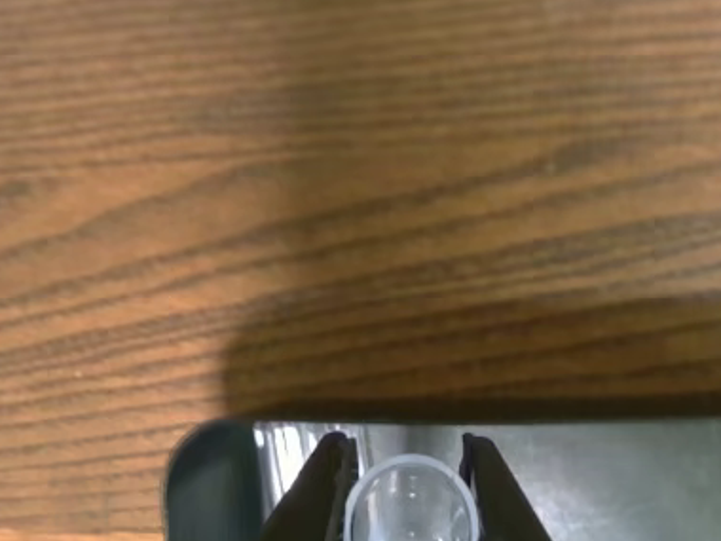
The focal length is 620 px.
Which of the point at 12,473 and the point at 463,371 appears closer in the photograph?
the point at 463,371

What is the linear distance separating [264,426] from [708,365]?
0.133 metres

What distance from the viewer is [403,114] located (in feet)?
0.613

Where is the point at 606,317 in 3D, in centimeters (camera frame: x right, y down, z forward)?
(7.2, 1.4, 17.6)

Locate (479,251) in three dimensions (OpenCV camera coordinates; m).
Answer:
(0.036, -0.006, 0.183)

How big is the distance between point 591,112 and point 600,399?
84 mm

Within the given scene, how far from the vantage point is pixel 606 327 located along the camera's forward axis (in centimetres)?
17.6

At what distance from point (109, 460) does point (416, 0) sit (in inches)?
7.07

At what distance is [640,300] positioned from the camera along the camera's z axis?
0.173 metres

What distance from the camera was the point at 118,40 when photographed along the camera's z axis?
0.207 m

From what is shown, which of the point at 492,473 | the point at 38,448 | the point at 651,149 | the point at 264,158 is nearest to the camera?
the point at 492,473

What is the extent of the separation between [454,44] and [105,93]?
4.48 inches

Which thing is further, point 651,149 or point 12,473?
point 12,473

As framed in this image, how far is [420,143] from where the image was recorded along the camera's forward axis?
0.611ft

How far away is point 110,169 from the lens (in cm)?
21.0

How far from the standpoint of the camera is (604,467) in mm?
175

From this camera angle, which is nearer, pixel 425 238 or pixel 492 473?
pixel 492 473

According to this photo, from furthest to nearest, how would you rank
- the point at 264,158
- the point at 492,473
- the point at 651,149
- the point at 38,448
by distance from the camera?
the point at 38,448
the point at 264,158
the point at 651,149
the point at 492,473

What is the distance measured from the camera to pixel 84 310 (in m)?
0.215

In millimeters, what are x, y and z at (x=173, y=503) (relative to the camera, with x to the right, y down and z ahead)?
(-48, 61, 163)

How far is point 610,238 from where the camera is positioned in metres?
0.174

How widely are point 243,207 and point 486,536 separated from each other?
148mm

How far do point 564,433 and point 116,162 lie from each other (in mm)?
165
